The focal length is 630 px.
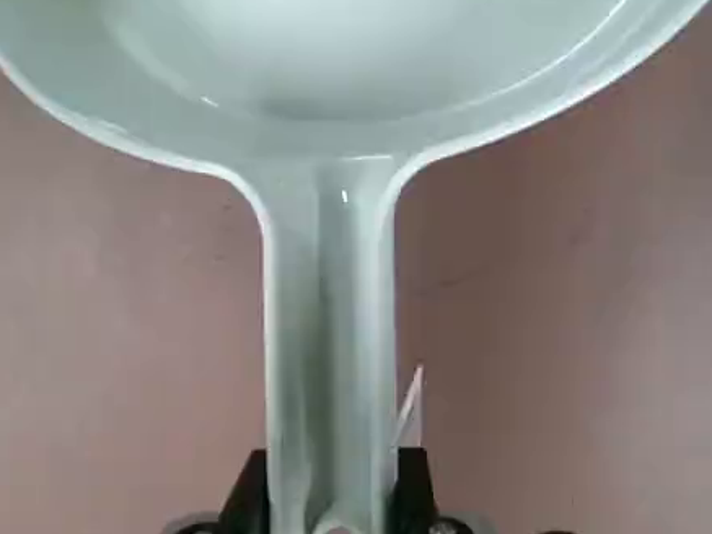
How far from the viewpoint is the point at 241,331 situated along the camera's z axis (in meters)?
0.365

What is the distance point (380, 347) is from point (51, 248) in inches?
11.50

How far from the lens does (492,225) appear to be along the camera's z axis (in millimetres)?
335

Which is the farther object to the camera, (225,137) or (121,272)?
(121,272)

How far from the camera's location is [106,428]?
1.273 feet

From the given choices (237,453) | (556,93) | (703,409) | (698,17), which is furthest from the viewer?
(237,453)

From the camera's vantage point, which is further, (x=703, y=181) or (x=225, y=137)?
(x=703, y=181)

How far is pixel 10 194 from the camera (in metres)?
0.368

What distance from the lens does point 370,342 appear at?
0.475 feet

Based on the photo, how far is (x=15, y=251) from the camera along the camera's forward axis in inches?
14.72

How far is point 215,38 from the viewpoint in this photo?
0.672ft

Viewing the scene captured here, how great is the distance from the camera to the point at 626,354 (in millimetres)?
338

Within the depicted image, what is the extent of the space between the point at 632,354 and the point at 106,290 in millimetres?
299

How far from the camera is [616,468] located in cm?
35.1

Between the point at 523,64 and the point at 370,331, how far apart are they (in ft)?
0.322

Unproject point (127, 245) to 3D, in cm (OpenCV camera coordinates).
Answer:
(-13.0, -1.3, 36.4)

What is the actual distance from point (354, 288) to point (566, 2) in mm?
111

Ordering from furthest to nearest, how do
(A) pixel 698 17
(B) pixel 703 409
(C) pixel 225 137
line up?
(B) pixel 703 409 → (A) pixel 698 17 → (C) pixel 225 137

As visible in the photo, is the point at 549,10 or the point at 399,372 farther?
the point at 399,372

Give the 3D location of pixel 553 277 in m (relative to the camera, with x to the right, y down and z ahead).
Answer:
(0.106, 0.006, 0.336)

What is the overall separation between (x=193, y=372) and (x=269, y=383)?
0.243 metres

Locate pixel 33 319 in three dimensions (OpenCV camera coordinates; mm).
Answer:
(-192, 31, 381)

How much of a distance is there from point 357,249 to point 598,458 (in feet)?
0.882
